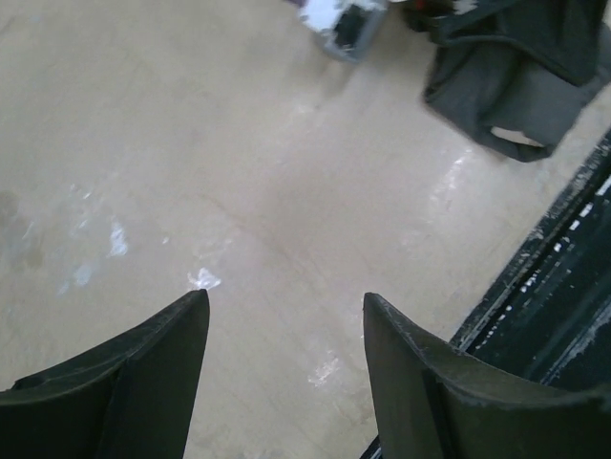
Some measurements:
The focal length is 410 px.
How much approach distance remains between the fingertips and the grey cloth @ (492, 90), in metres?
0.180 meters.
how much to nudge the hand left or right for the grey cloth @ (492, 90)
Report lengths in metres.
Right: 0.136 meters.
